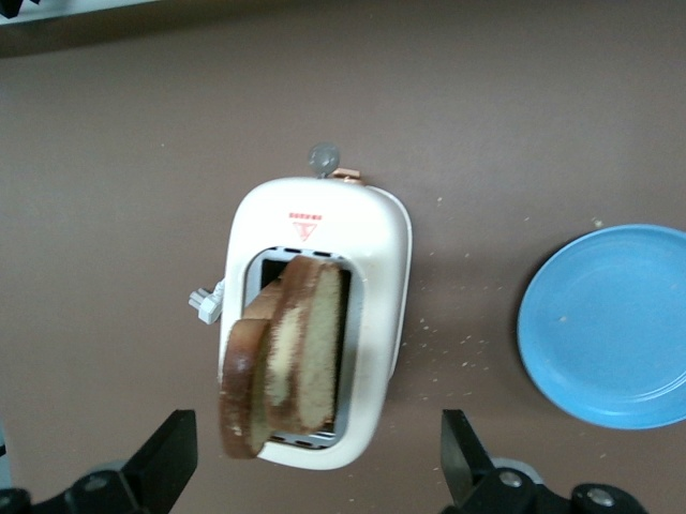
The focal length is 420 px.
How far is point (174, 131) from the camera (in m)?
0.470
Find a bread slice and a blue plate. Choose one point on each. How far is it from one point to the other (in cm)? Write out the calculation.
Bread slice: at (303, 342), depth: about 21.8 cm
Blue plate: at (601, 329), depth: about 41.0 cm
Offset in the image plane: about 27.8 cm
Depth offset = 41.0 - 21.8 = 19.2 cm
Distance = sqrt(offset in the image plane^2 + depth offset^2) = sqrt(27.8^2 + 19.2^2) = 33.8 cm
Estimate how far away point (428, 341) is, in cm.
44.9
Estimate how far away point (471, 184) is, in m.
0.422
